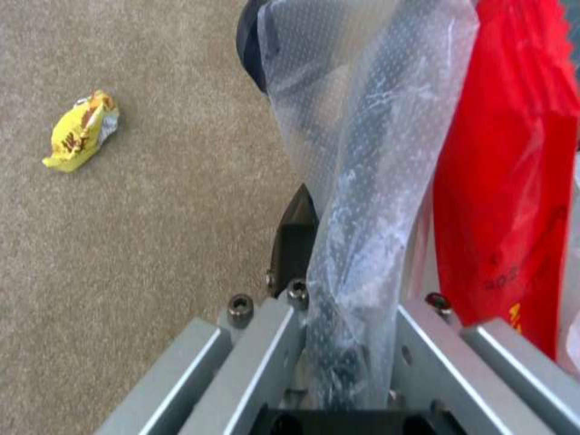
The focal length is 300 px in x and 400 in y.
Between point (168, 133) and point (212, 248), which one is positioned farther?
point (168, 133)

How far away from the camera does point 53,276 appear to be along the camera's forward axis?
0.332m

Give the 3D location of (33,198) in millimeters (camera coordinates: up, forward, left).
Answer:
(20, 357, 314)

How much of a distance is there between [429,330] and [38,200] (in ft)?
1.456

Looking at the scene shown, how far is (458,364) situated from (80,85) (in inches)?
20.21

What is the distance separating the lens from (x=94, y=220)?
1.177 feet

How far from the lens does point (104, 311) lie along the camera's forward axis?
1.079 feet

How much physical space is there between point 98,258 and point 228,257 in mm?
151

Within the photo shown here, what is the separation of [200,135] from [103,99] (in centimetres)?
12.1

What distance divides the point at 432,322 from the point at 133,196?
38.1 centimetres

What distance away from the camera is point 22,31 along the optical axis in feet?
1.410

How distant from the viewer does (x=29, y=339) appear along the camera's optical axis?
309mm

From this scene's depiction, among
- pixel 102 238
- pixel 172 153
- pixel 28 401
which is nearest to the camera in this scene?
pixel 28 401

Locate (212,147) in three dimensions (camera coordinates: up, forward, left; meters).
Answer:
(0.076, 0.414, 0.107)

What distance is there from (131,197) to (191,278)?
0.115 m

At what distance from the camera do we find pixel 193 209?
1.253 ft

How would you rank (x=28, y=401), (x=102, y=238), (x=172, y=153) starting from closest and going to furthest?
(x=28, y=401), (x=102, y=238), (x=172, y=153)

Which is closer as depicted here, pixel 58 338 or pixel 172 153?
pixel 58 338

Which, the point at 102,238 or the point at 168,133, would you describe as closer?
the point at 102,238

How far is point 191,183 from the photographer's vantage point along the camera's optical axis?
0.393 m

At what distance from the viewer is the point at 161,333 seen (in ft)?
1.083

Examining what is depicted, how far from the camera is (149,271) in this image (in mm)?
349

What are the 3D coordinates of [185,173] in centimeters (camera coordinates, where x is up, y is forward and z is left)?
(4.7, 39.6, 14.0)
